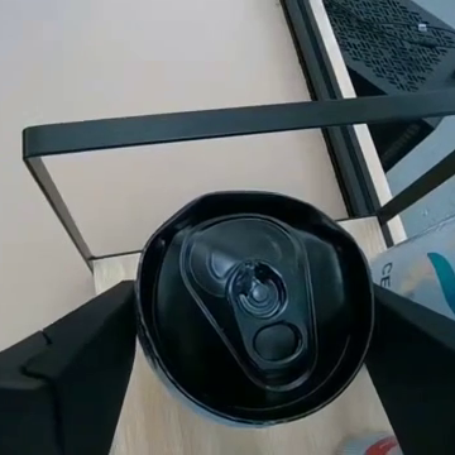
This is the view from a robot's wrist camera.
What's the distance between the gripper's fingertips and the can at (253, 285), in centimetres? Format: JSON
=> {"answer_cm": 2}
